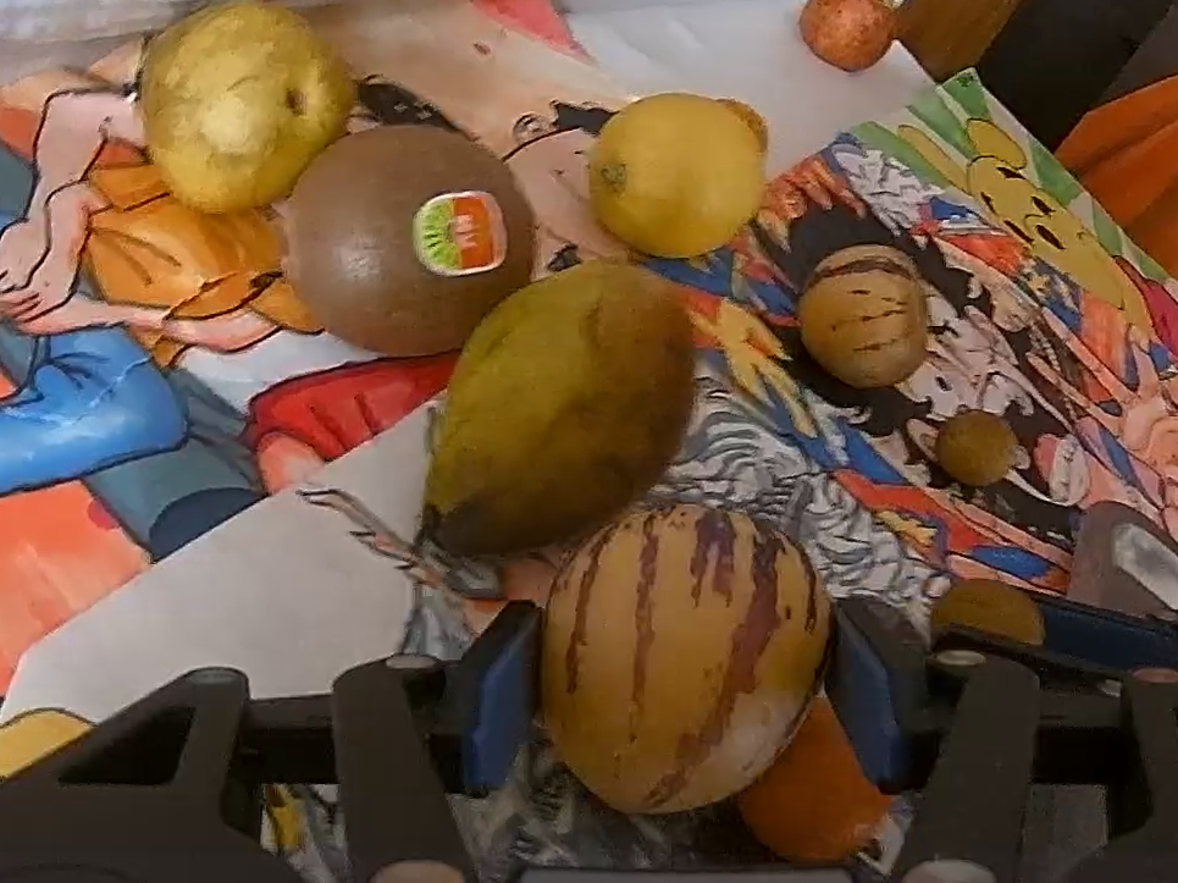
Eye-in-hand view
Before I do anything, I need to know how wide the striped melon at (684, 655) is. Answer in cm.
4
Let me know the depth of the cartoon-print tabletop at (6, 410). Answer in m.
0.14
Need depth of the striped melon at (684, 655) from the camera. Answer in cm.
12
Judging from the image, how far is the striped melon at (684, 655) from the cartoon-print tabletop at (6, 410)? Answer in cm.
13
